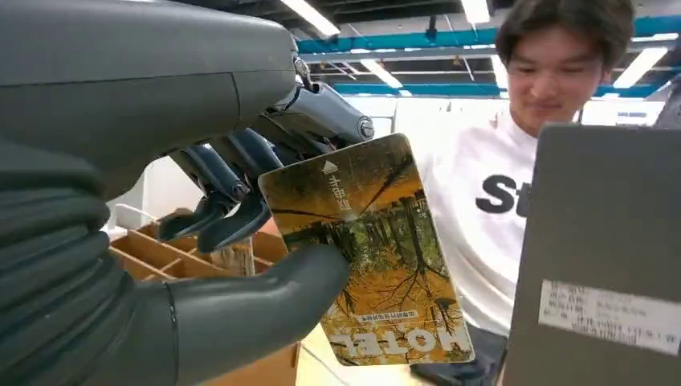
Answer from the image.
What's the additional depth of the point at 186,248 compared with the point at 242,267? (in millimeters)
66

For this image, determine the depth of the point at 548,132. (in millimeters)
190

